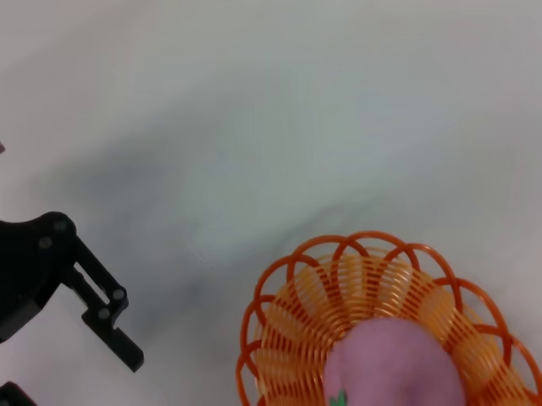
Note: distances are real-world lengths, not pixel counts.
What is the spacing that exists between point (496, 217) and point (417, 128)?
7.9 centimetres

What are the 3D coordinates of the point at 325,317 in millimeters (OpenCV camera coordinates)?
(26, 60, 274)

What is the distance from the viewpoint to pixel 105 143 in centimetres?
39.9

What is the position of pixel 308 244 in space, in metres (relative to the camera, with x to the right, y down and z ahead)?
(0.018, 0.022, 0.282)

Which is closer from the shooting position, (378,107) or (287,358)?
(287,358)

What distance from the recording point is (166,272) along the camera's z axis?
328 mm

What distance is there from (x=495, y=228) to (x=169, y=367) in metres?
0.20

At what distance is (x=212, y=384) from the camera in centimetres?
28.6

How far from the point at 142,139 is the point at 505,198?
256 mm

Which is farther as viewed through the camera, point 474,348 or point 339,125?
point 339,125

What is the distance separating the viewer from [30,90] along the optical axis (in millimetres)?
452

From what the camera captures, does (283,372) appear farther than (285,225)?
No

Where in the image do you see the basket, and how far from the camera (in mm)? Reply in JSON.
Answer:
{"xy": [284, 308], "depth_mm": 270}

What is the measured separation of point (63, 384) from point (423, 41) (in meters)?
0.33

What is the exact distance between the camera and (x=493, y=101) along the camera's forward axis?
33.4cm

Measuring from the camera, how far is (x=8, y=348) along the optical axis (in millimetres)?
328

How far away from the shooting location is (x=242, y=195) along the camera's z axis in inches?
13.54

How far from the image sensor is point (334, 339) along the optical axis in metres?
0.27
